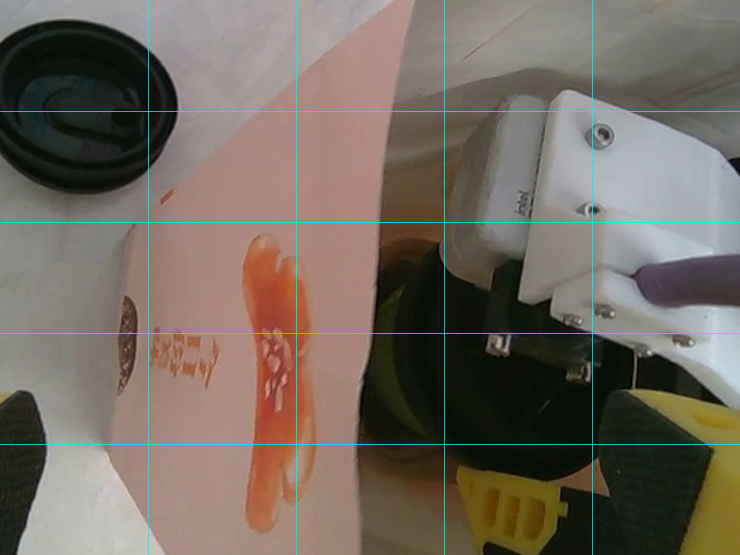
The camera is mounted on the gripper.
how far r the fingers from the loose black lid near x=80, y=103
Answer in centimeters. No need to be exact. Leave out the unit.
26
